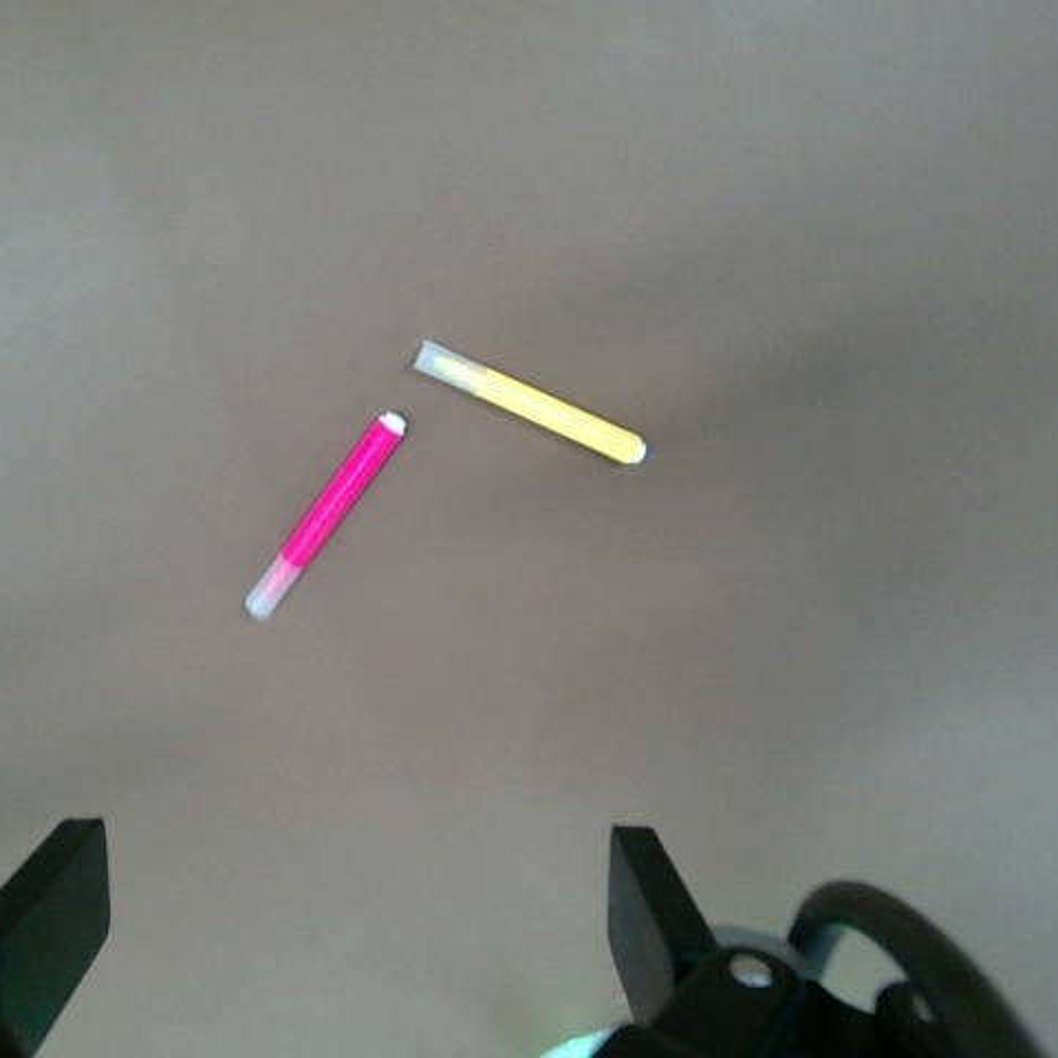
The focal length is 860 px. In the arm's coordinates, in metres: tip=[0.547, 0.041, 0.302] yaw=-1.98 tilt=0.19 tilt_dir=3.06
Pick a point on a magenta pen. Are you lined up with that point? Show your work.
Magenta pen: at (384, 435)
Going straight down, the gripper lands at: (359, 478)
Error right in the picture ≈ 0.014 m
Error up in the picture ≈ 0.023 m
Picture right, in the arm's axes = (cos(yaw), sin(yaw)) = (cos(-1.98), sin(-1.98)) = (-0.398, -0.917)
Picture up, in the arm's axes = (-sin(yaw), cos(yaw)) = (0.917, -0.398)
Move = error right * picture right + error up * picture up = 0.014 * (-0.398, -0.917) + 0.023 * (0.917, -0.398) = (0.016, -0.022) m
Goal = tip + move = (0.547, 0.041) + (0.016, -0.022) = (0.563, 0.019) m
Distance to move = sqrt(0.016^2 + (-0.022)^2) = 0.027 m
Lined up (within 0.02 m)? 0.027 >= 0.02, so no
